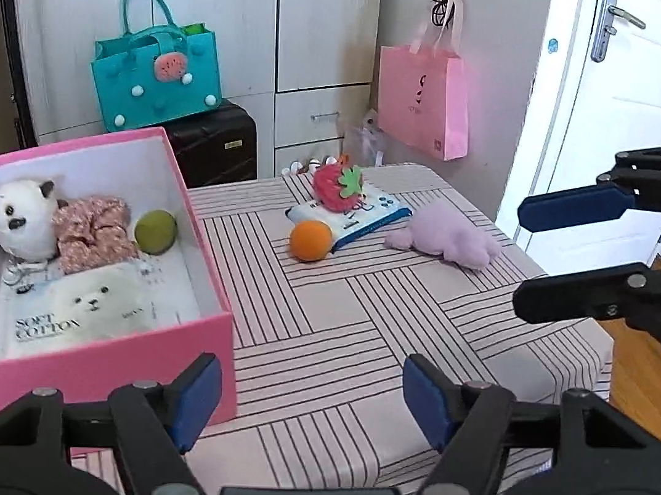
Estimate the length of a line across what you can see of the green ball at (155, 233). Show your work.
True size ≈ 4.5 cm
Opposite edges: (155, 210), (155, 254)
Size in pixels = 254 − 210 = 44 px
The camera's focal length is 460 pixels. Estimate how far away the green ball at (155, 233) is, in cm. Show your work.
Distance from the camera = focal length × true size ÷ size in pixels = 460 × 4.5 ÷ 44 = 47.0 cm
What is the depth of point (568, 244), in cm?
120.9
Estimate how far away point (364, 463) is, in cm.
29.1
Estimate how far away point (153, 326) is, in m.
0.354
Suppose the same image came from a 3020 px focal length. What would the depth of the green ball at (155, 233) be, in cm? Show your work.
Distance from the camera = focal length × true size ÷ size in pixels = 3020 × 4.5 ÷ 44 = 308.9 cm
